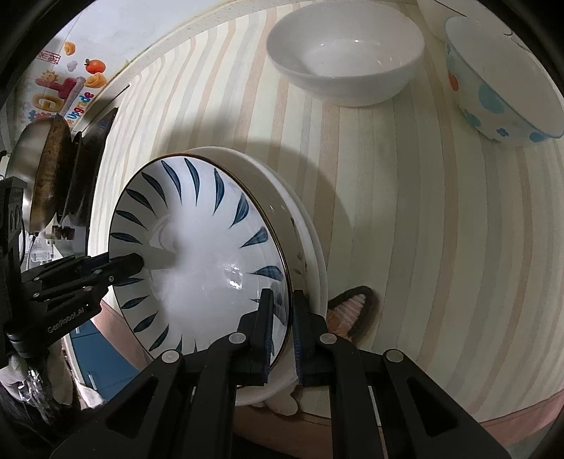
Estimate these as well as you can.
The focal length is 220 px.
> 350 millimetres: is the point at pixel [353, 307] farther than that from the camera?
No
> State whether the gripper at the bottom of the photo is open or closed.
Partly open
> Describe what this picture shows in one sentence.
A black gripper reaches toward a blue-patterned white bowl tilted on other white dishes, on a striped table with more bowls and cups, while another black robotic arm reaches in from the left.
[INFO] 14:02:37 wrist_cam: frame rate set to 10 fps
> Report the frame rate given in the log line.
10 fps
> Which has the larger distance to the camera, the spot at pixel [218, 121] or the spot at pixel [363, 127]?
The spot at pixel [218, 121]
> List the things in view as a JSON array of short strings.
["white bowl with blue leaf-like marks", "stacked white dishes", "plain white bowl", "white cup with blue spots", "striped table covering", "black robot gripper", "black robotic arm", "metal pan or bowl"]
